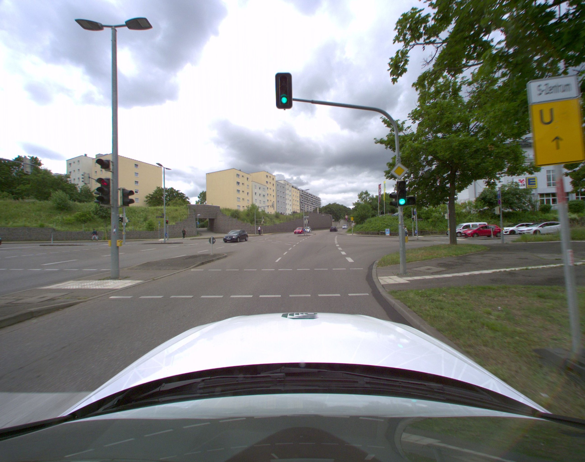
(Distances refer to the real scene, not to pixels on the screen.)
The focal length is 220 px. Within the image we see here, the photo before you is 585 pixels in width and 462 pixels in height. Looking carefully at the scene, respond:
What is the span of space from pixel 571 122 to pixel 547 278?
539cm

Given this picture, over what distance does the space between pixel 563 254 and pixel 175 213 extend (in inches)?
1909

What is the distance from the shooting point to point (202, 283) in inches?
255

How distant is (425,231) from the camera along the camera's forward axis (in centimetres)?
3375

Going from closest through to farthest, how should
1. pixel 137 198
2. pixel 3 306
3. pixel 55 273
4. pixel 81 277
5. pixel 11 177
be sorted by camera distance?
pixel 3 306, pixel 81 277, pixel 55 273, pixel 11 177, pixel 137 198

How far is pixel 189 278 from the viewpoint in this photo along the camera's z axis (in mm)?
7245

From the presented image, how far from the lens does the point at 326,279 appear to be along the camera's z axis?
22.2 feet

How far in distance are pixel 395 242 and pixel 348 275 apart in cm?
1680

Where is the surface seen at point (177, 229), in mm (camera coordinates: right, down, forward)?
(-20756, -9, 38180)

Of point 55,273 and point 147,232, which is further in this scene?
point 147,232

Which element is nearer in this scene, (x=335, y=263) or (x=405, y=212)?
(x=335, y=263)

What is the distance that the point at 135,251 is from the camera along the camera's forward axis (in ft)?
50.0

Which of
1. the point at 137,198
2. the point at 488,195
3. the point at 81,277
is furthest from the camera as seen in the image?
the point at 137,198

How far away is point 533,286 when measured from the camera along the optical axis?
15.8 ft

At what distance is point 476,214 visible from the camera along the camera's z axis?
35.6 meters

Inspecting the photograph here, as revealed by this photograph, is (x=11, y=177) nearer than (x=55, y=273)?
No

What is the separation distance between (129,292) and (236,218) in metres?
42.3

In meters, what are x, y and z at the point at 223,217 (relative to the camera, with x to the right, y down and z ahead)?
(-15.94, -2.59, 47.55)

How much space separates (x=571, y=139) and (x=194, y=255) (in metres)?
13.4

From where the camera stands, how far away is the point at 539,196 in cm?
3831

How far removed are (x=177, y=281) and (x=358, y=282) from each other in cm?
548

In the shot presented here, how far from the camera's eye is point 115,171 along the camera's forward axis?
7.07 m

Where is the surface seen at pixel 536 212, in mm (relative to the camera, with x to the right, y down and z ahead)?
(36266, -2558, 33135)
